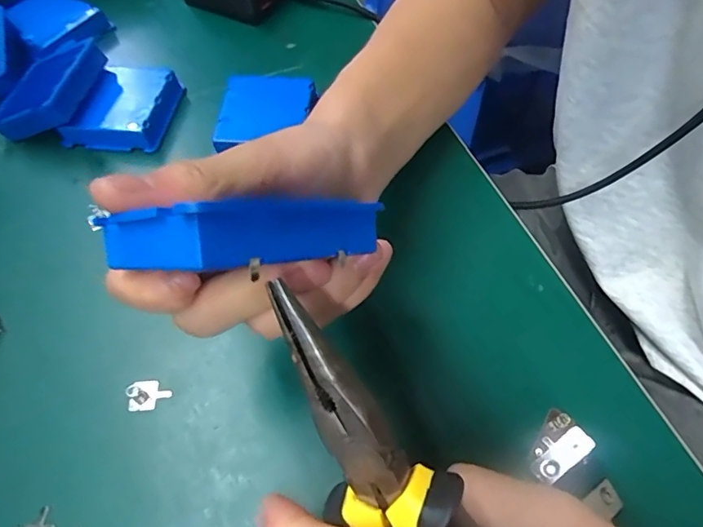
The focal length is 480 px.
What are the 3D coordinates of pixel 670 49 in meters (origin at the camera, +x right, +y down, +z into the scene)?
(0.173, -0.116, 0.248)

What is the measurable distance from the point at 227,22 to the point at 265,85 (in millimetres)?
114

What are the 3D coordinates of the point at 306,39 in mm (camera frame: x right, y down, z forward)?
(-35, -179, 386)

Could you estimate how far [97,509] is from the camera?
220 millimetres

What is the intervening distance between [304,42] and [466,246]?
8.88 inches

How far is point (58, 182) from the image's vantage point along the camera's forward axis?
1.073ft

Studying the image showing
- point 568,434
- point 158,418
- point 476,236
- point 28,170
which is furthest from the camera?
point 28,170

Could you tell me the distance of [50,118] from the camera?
318 mm

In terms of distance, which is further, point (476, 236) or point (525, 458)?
point (476, 236)

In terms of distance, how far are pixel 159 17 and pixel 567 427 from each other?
17.08 inches

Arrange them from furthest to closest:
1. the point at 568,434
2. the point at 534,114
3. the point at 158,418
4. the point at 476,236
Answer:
the point at 534,114 → the point at 476,236 → the point at 158,418 → the point at 568,434

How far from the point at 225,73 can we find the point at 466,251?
0.784ft

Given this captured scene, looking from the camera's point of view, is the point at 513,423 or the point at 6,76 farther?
the point at 6,76

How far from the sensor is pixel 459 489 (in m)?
0.140

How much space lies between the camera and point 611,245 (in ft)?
1.126

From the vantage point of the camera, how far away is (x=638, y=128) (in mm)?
291

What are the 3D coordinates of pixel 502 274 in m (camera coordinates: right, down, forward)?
(0.087, 0.006, 0.269)

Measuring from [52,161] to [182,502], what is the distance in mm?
246

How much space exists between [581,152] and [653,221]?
0.242ft

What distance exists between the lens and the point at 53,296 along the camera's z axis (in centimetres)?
28.6

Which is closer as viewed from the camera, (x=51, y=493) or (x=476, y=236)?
(x=51, y=493)

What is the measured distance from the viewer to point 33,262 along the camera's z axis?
0.296 meters

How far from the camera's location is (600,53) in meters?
0.258
